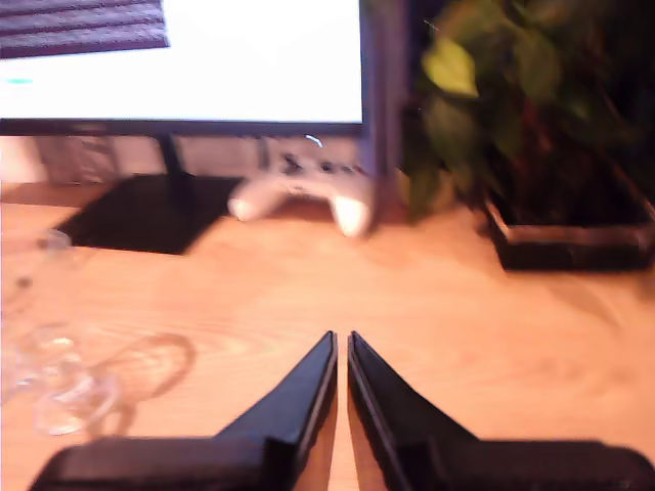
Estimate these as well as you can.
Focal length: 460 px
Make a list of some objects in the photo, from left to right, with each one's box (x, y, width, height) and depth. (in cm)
1. black computer monitor: [0, 0, 367, 254]; 40.3 cm
2. clear glass: [1, 230, 118, 205]; 35.6 cm
3. white game controller: [228, 153, 146, 84]; 45.9 cm
4. green potted plant: [402, 0, 253, 270]; 36.8 cm

